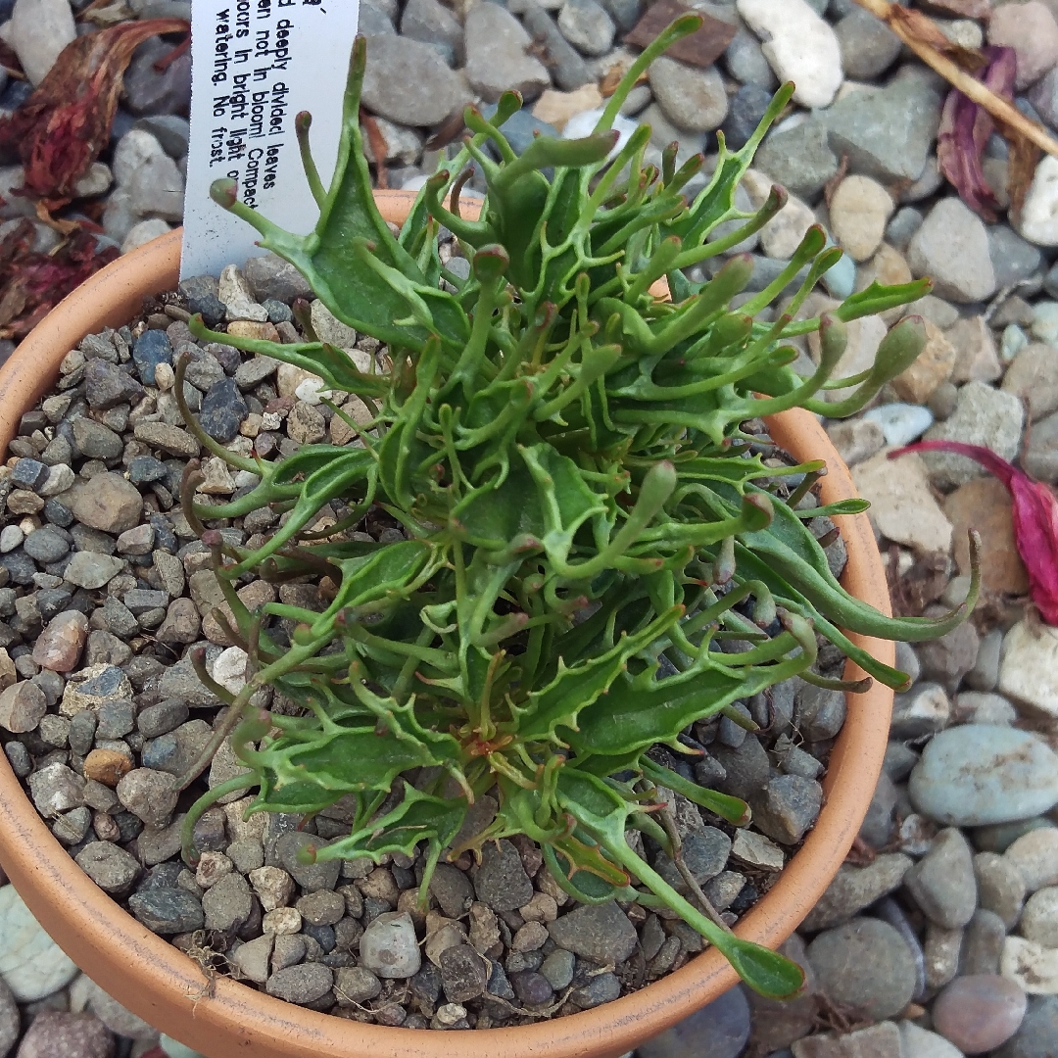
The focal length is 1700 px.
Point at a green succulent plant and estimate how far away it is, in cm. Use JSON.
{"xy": [539, 512], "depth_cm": 20.2}
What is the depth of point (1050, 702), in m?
0.299
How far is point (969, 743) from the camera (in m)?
0.290
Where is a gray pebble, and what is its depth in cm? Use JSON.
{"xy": [864, 967], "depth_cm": 27.6}
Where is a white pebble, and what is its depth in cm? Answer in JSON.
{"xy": [900, 422], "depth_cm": 31.8}
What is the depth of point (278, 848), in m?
0.230
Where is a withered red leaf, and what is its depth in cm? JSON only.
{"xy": [975, 133], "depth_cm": 33.7}
